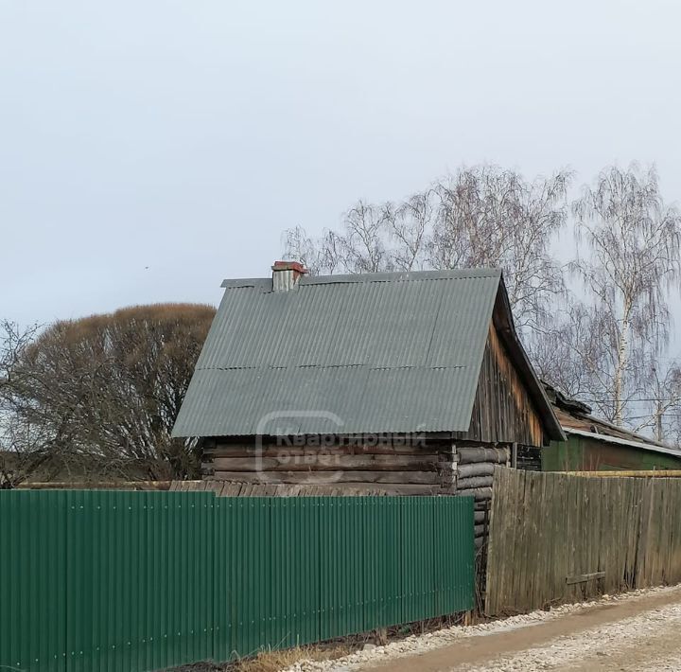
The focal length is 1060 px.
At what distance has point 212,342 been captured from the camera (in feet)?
66.0

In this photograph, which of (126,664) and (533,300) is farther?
(533,300)

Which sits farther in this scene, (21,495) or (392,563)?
(392,563)

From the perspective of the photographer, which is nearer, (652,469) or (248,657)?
(248,657)

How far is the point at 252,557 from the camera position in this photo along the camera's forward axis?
10773 mm

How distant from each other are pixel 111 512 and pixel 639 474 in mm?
21759

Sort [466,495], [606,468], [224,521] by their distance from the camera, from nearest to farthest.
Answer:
1. [224,521]
2. [466,495]
3. [606,468]

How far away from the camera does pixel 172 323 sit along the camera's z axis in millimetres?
30547

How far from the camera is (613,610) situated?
16.3 metres

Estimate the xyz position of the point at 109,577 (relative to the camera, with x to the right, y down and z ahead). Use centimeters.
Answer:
(-189, 197, 867)

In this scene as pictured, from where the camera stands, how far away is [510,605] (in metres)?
15.3

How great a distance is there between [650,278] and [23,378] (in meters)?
26.2

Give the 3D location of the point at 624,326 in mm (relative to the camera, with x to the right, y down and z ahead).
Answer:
(9961, -348, 37219)

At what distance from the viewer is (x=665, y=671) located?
10641 millimetres

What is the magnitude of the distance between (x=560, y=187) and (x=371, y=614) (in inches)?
1094

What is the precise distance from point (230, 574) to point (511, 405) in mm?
10998

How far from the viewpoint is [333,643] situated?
12141 mm

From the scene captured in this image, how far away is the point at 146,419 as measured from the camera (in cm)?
2853

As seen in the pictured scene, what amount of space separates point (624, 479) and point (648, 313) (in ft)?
64.2

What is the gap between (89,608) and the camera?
8383 mm

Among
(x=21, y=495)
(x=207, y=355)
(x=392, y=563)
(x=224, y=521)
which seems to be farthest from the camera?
(x=207, y=355)

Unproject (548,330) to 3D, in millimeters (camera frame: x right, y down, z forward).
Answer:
(7612, -191, 38938)

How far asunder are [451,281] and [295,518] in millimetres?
9195
